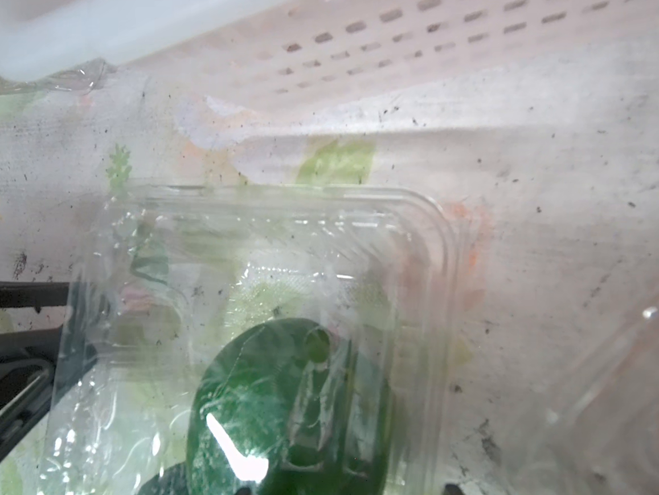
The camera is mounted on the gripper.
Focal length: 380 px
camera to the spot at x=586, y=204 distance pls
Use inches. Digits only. 5.2
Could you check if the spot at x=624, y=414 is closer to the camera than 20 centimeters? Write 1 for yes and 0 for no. 1
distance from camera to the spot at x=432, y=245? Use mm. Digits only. 154
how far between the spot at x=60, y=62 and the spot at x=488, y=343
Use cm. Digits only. 15.4
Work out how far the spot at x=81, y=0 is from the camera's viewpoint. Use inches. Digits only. 4.0
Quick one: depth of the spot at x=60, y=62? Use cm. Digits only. 10.6
